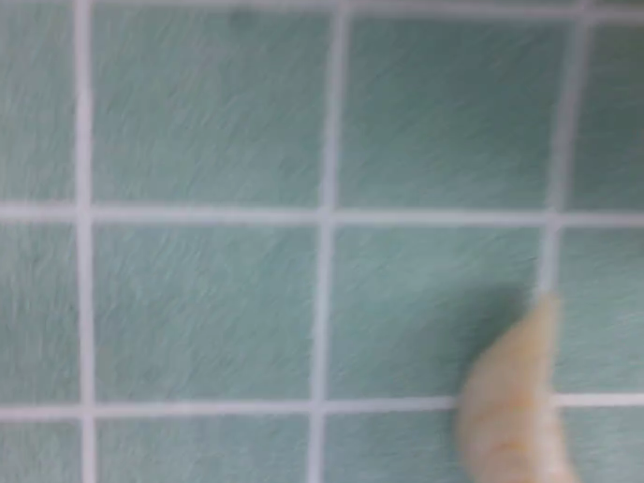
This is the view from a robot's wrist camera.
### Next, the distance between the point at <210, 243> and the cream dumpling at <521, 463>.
Around 3.3 in.

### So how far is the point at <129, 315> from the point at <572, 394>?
Around 3.8 in.

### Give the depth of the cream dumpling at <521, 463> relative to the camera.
Around 7.3 in.

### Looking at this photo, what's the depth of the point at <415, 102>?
Around 6.6 in.

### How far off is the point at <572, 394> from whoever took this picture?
Around 7.2 in.

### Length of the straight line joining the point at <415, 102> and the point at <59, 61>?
Around 2.7 in.

